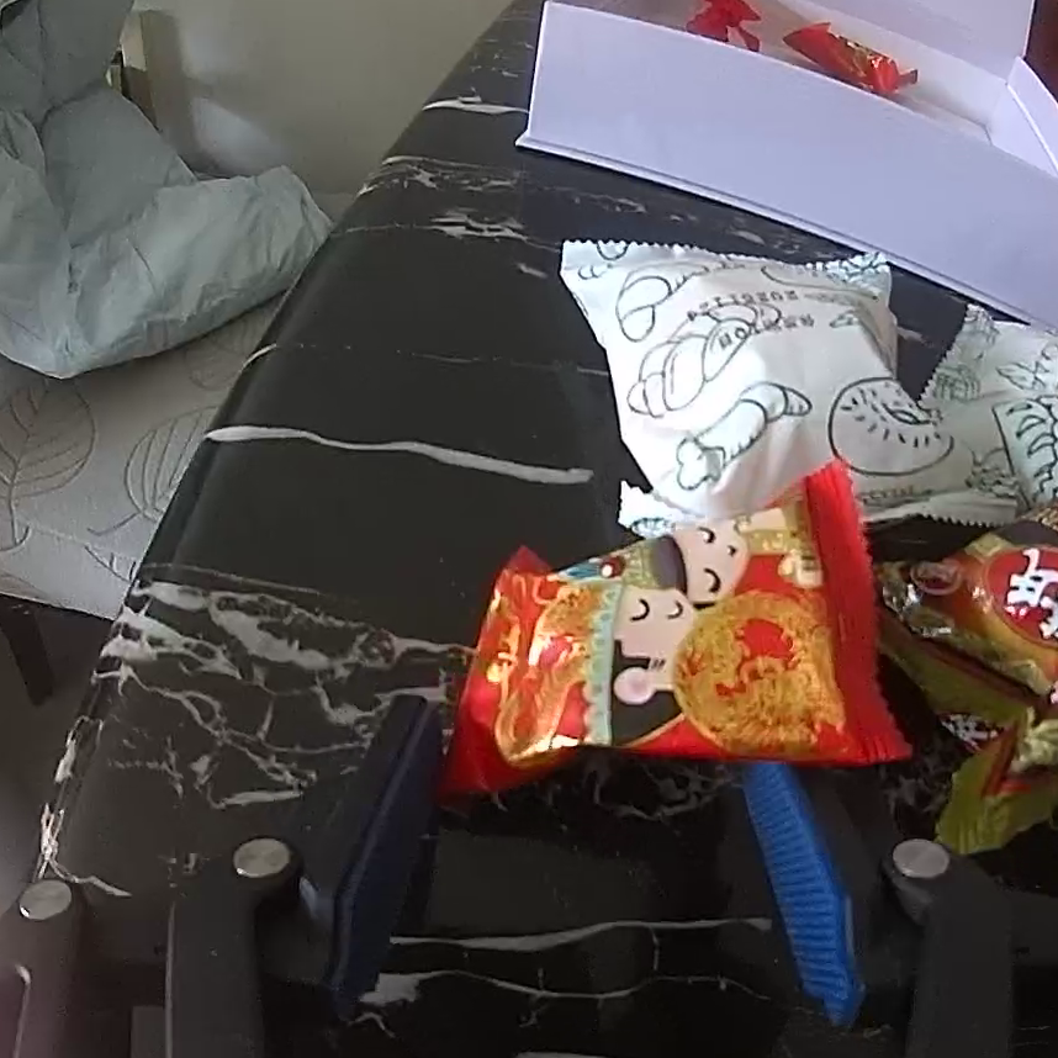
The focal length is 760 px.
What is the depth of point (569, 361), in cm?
19.6
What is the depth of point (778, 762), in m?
0.098
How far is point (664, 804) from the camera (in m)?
0.132
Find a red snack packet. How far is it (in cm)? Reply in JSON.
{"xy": [729, 640], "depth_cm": 10.6}
